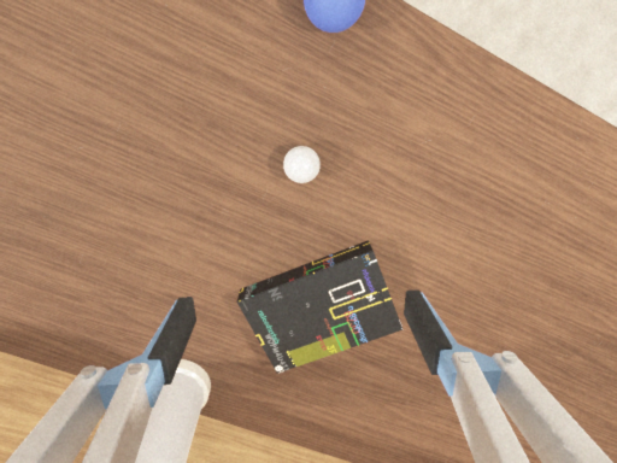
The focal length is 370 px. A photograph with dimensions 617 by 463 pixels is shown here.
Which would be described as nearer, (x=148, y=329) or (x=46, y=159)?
(x=46, y=159)

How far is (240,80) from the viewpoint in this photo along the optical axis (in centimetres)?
39.2

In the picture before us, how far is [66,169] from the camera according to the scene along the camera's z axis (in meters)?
0.422

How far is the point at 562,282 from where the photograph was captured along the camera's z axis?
495 mm

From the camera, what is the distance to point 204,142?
41.5 centimetres

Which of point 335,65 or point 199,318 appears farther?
point 199,318

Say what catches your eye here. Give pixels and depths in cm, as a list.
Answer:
- book [321,308]: 46.2 cm
- ball [301,164]: 38.7 cm

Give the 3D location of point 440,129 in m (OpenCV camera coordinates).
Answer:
(0.148, -0.114, 0.417)

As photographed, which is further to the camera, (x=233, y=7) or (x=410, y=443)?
(x=410, y=443)

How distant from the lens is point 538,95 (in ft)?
1.333

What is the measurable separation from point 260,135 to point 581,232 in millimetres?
414

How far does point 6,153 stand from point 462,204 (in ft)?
1.723

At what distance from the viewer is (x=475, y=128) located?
1.369ft

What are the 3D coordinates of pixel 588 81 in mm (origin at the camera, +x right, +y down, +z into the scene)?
(812, -435, 1079)

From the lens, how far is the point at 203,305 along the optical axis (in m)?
0.493

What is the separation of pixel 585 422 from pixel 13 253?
860 millimetres

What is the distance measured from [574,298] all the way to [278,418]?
456 millimetres

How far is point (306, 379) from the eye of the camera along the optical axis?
1.785 ft
